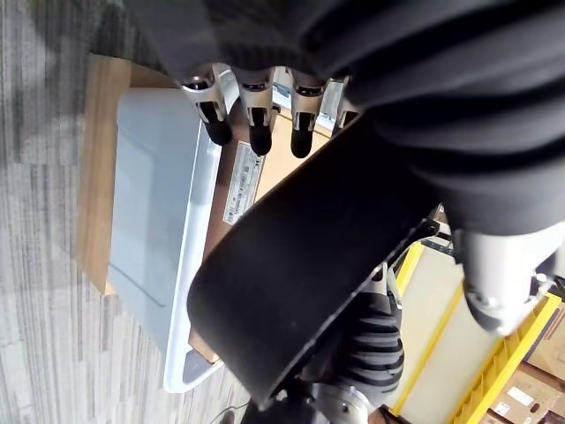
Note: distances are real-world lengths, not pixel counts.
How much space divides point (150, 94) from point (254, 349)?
1.609ft

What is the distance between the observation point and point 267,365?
0.370 feet

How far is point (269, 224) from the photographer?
0.394 feet

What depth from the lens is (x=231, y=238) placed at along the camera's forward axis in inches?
4.93

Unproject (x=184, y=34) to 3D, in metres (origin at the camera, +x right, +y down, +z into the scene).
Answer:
(-0.028, -0.052, 0.074)

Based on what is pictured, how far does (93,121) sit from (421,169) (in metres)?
0.71

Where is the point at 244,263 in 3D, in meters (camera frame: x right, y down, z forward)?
(-0.019, 0.016, 0.119)

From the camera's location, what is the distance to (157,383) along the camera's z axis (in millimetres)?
1156

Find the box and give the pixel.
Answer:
(158,230)

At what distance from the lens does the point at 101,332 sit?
0.86 meters

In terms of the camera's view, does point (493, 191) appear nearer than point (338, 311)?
Yes

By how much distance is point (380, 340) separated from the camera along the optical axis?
8.33 inches

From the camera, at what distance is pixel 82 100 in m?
0.60

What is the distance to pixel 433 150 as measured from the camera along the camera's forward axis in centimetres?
7.2

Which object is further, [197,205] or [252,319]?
[197,205]

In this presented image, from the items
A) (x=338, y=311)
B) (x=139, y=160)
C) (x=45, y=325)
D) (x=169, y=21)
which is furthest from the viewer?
(x=45, y=325)

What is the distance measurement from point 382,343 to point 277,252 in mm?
145

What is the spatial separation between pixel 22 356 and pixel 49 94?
0.66 meters
